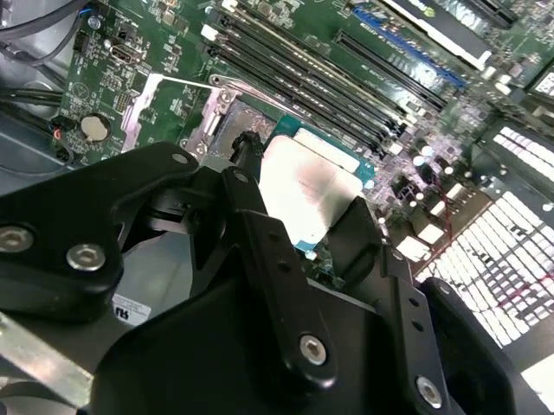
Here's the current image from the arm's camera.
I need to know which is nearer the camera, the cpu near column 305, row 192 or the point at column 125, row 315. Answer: The cpu near column 305, row 192.
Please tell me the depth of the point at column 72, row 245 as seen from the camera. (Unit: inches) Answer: 2.5 inches.
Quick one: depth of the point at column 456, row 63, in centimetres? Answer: 17.0 centimetres.
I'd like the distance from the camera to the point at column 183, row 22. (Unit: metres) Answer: 0.227 metres.
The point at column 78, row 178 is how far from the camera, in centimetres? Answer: 8.1 centimetres.
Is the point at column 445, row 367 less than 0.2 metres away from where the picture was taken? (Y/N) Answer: Y.
